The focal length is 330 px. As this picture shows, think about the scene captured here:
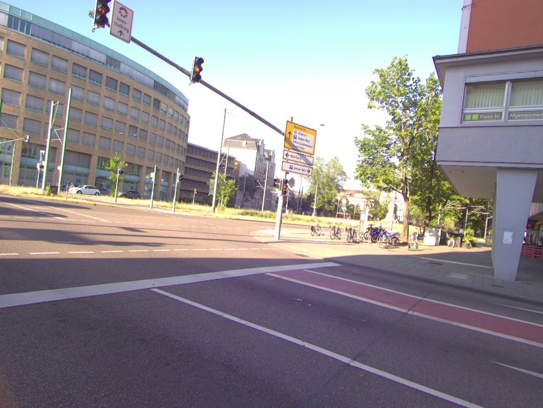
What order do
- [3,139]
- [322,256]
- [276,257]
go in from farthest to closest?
1. [3,139]
2. [322,256]
3. [276,257]

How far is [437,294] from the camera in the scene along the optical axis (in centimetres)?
848

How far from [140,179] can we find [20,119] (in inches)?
877

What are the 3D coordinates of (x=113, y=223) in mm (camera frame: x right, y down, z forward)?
(-6722, 795, 14779)

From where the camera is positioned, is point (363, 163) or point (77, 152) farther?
point (77, 152)

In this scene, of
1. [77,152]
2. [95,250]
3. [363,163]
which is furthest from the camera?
[77,152]

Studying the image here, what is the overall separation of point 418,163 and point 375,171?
705cm

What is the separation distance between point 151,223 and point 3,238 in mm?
8660

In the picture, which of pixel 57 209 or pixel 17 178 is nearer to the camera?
pixel 57 209

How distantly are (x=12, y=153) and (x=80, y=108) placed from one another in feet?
39.9

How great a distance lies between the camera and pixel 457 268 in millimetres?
14261

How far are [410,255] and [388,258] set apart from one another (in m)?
3.78

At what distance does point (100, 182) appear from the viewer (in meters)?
64.8

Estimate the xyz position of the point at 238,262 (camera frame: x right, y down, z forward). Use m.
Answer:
(-0.90, 1.54, 9.23)

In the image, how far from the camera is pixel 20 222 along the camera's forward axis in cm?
1137

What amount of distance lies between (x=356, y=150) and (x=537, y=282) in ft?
56.5

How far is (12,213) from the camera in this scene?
1336 cm

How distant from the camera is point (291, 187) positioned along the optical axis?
707 inches

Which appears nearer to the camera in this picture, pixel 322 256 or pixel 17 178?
pixel 322 256

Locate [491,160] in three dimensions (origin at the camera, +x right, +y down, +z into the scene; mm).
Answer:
(8277, -1563, 12105)

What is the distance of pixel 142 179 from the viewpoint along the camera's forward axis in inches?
2849

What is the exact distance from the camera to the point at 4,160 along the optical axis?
177 feet

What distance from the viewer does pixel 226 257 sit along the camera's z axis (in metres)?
9.84
